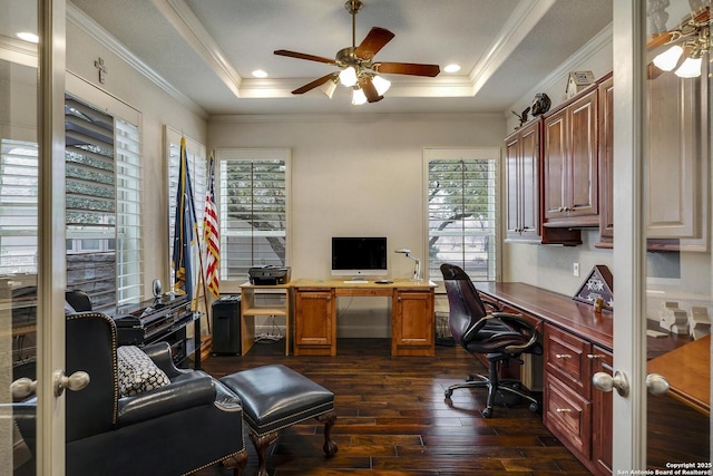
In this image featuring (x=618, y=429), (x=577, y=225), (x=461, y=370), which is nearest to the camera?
(x=618, y=429)

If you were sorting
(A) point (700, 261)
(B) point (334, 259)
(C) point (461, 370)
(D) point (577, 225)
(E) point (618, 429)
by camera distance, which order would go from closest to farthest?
1. (A) point (700, 261)
2. (E) point (618, 429)
3. (D) point (577, 225)
4. (C) point (461, 370)
5. (B) point (334, 259)

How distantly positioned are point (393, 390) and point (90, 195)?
2816 mm

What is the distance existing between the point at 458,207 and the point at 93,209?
3817 millimetres

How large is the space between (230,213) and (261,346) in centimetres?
176

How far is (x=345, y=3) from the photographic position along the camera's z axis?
2660mm

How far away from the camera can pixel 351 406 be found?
110 inches

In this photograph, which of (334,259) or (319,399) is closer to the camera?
(319,399)

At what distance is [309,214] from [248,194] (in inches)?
33.0

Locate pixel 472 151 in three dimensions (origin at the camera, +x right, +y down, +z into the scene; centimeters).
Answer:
(151, -112, 458)

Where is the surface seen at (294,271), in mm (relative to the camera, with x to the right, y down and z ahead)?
(-816, 441, 4672)

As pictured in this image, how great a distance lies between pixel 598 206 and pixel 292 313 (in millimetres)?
3200

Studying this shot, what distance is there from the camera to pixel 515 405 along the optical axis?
2828 millimetres

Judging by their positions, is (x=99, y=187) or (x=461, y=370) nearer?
(x=99, y=187)

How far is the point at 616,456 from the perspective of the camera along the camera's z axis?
3.36 feet

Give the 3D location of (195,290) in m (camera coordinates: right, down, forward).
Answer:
(-1.86, 0.61, 4.09)

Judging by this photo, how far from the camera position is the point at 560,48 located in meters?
2.97

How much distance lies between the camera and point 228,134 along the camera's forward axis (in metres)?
4.68

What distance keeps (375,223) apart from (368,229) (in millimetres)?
126

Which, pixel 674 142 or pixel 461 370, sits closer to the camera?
pixel 674 142

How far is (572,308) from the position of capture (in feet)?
8.73

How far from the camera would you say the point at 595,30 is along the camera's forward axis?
2.71m

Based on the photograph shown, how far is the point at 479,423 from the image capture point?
2.56m
